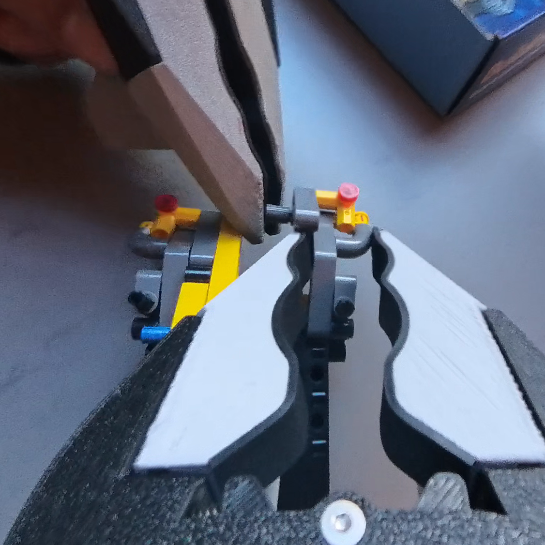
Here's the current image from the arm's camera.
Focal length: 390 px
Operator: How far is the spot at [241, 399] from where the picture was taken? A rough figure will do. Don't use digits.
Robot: Eight centimetres.
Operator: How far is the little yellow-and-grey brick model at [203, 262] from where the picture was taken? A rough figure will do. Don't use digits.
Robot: Fourteen centimetres.
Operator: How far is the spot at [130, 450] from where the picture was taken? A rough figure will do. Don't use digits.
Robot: Seven centimetres.
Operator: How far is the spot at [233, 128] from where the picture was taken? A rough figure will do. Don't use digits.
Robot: Thirteen centimetres.
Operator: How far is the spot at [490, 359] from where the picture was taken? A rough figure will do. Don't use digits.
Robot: Seven centimetres.
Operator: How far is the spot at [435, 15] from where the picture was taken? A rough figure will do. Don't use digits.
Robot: Eighteen centimetres.
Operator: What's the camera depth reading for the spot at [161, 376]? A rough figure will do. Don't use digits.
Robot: Eight centimetres.
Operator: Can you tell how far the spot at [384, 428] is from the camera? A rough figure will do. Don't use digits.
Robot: Eight centimetres.
